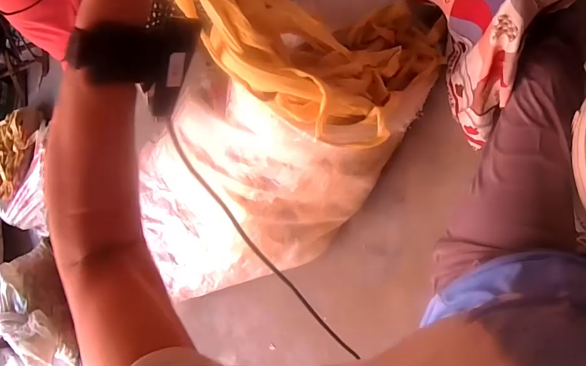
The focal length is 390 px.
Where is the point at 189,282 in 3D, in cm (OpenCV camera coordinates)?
(-26.5, 22.9, 90.3)

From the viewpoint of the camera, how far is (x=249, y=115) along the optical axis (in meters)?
0.587

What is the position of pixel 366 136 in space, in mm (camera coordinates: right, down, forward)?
(113, -73, 593)

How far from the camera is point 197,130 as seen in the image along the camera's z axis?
738mm

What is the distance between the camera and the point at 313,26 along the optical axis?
48.4 centimetres

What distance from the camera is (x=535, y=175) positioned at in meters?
0.441

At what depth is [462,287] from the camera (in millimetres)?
415

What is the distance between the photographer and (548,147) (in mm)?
439

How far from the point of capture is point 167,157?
2.756ft

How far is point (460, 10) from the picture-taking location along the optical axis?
0.503m

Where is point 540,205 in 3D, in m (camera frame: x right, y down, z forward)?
(0.320, 0.030, 0.433)

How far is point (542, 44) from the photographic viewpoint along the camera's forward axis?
1.522 feet
